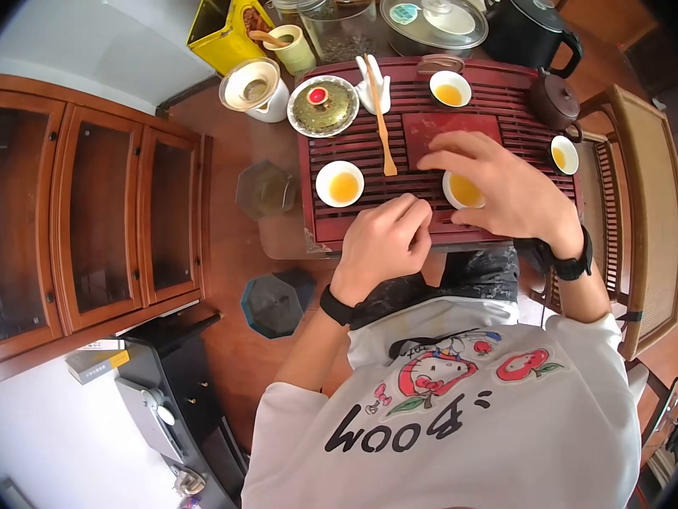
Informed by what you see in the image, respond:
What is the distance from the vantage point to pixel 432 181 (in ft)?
1.047

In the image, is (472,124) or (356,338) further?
(356,338)

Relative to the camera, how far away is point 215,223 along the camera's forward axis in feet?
3.836

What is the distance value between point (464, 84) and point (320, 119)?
19.3 centimetres

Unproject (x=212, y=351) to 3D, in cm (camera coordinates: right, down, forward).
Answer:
(-66.2, 50.7, 118.9)

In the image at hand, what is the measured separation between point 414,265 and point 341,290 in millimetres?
94

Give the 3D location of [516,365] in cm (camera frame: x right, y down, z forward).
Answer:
(18.7, 11.5, 20.9)

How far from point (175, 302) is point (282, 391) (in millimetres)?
924

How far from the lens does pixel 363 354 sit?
1.635 ft

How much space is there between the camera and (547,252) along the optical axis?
0.713 ft

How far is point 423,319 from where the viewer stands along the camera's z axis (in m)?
0.435

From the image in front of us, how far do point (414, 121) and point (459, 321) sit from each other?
1.103 ft

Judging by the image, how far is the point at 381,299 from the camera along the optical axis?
0.502 meters

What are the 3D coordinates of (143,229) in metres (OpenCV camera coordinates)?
(-0.735, -0.096, 0.778)

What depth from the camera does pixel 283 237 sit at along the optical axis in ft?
1.333

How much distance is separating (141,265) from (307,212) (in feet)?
2.712

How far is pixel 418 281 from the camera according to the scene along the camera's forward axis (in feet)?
1.744

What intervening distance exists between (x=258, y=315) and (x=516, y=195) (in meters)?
0.877

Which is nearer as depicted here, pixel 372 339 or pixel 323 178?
pixel 323 178

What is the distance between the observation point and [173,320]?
1.264m

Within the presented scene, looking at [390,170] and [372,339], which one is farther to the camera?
[372,339]
